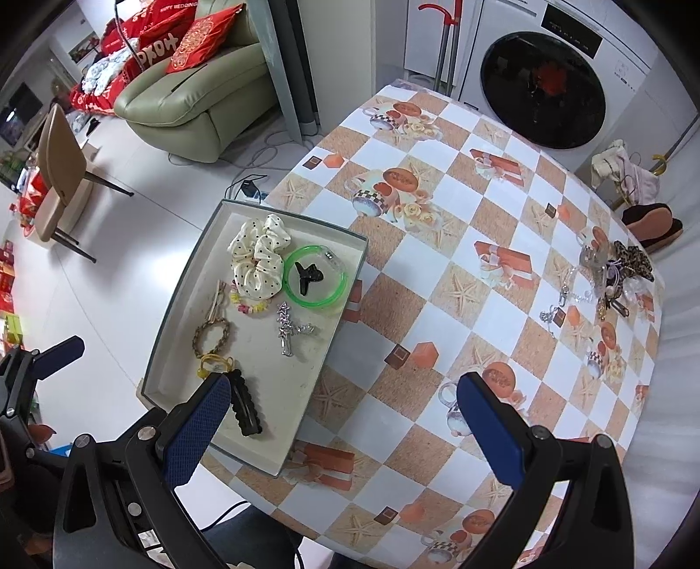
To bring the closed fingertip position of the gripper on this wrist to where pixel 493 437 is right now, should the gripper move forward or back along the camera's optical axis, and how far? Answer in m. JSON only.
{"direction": "back", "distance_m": 0.055}

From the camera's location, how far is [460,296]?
0.318 metres

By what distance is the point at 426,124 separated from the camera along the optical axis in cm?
38.7

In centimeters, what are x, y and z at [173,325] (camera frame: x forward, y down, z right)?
(31.5, 3.6, -23.1)

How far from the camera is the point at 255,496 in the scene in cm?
26.5

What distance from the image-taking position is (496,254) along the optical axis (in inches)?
12.87

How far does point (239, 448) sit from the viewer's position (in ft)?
0.920

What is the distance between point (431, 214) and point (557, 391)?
31.5 centimetres

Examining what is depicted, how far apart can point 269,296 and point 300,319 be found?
4.6 cm

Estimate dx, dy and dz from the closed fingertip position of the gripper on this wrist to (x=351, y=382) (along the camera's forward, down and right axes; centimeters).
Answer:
(17.4, 6.0, 0.8)

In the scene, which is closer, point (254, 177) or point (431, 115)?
point (431, 115)

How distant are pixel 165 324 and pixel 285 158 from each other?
1038mm

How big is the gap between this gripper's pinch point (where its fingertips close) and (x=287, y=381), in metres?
0.195

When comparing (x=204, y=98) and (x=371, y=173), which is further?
(x=204, y=98)

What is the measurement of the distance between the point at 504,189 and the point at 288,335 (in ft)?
1.281

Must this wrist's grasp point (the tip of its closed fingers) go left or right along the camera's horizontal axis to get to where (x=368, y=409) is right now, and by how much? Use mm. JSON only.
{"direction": "right", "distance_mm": 28}

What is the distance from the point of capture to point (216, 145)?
2.816 ft

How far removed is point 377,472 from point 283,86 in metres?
1.167

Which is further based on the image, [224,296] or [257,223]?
[224,296]

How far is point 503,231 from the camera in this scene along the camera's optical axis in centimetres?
33.4

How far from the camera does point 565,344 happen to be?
0.288 m

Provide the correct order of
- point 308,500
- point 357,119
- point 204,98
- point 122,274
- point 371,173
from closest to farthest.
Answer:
point 308,500
point 371,173
point 357,119
point 204,98
point 122,274

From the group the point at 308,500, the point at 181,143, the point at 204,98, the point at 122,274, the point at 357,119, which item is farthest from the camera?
the point at 122,274

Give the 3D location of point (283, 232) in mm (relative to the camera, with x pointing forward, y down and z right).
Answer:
(301, -77, -69)

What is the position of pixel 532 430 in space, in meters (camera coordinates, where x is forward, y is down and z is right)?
(0.065, 0.043, 0.062)

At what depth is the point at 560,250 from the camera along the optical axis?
12.62 inches

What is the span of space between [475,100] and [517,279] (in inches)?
37.70
